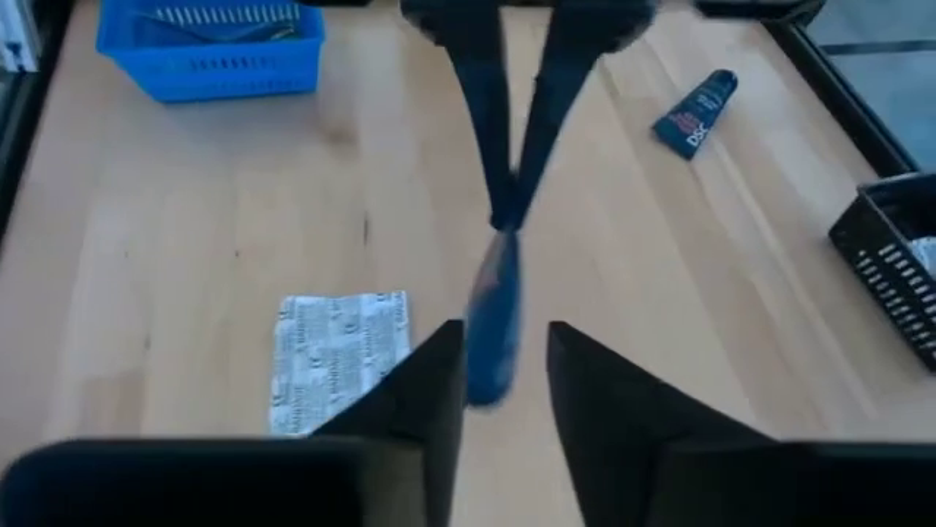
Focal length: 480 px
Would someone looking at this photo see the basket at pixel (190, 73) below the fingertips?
No.

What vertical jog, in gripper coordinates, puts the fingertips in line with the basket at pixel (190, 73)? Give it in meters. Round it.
Move the gripper 0.06 meters up.

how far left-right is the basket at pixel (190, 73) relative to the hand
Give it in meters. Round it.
About 0.22 meters left, I think.

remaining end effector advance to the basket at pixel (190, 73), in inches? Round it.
11 inches more.

